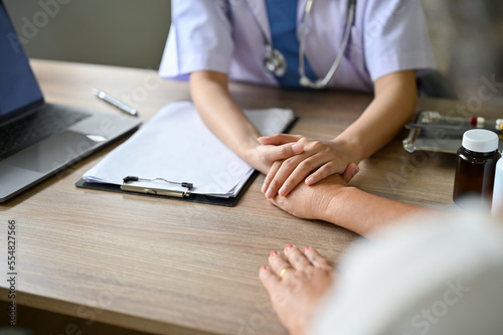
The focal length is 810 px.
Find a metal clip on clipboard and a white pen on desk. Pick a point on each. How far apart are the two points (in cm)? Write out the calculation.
Metal clip on clipboard: at (154, 189), depth ≈ 110.4 cm
White pen on desk: at (115, 102), depth ≈ 142.0 cm
Difference across the image ≈ 18.1 cm
Depth difference = 142.0 - 110.4 = 31.6 cm
Straight-line distance = sqrt(difference across the image^2 + depth difference^2) = sqrt(18.1^2 + 31.6^2) = 36.4 cm
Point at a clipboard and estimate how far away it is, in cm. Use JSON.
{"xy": [192, 196], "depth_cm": 109.4}
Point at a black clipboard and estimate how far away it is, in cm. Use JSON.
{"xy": [188, 197], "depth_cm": 109.2}
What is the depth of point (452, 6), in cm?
173.2
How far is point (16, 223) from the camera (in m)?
1.06
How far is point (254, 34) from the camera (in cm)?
142.8
